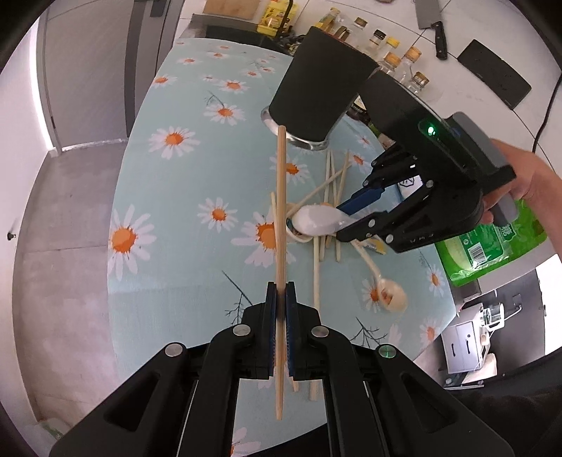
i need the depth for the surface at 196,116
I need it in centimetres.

Approximately 24.7 centimetres.

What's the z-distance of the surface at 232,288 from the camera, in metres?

0.168 metres or so.

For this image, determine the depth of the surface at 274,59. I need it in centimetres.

Close to 49.7 centimetres.

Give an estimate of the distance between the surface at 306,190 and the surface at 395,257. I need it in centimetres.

I'd say 15.3 centimetres.

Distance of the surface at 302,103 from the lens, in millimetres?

It's 245 millimetres away.

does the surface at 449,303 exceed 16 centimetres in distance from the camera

yes

